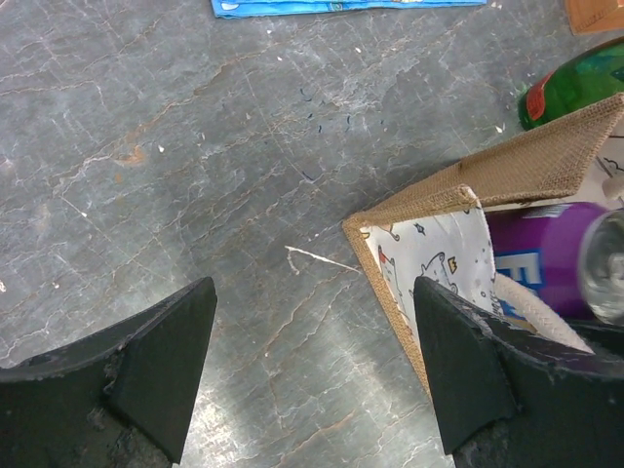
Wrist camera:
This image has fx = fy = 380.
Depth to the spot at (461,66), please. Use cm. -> 36.5 cm.
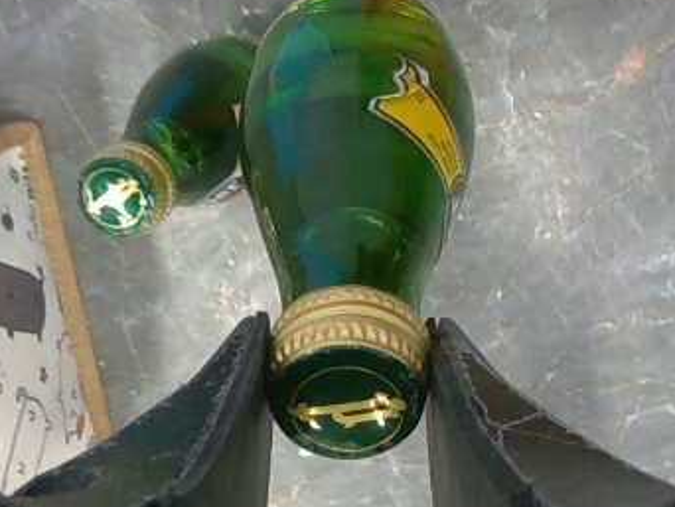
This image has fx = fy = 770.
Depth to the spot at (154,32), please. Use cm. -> 40.1 cm.
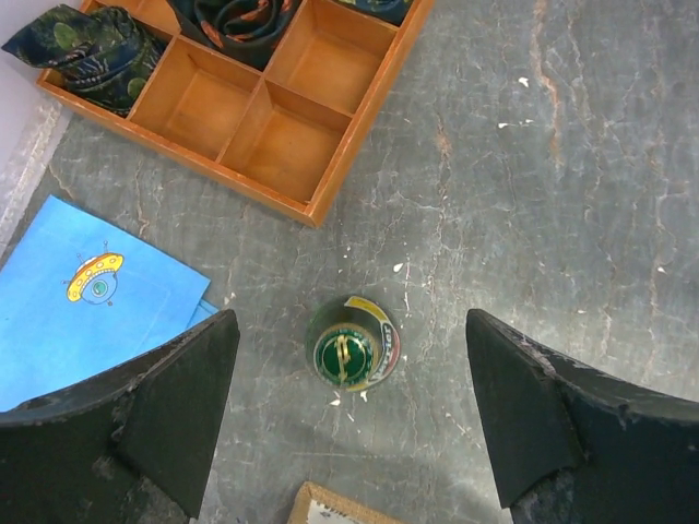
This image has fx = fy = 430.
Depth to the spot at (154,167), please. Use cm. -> 38.7 cm.
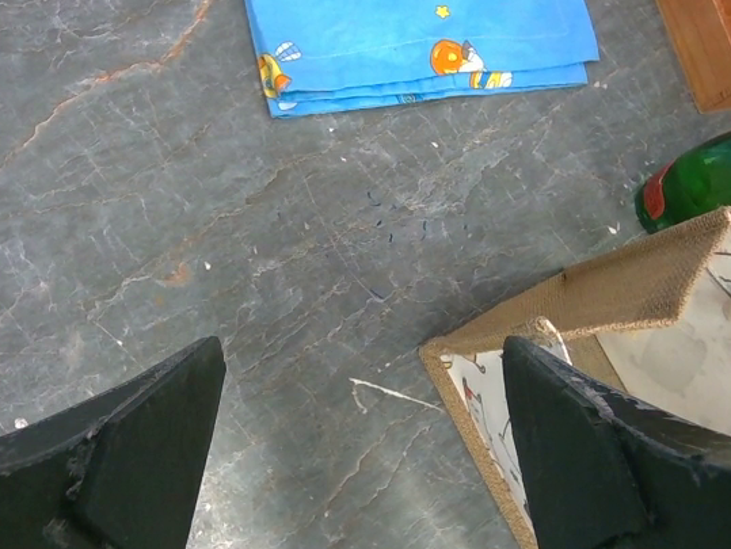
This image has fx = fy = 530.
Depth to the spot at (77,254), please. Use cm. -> 33.9 cm.
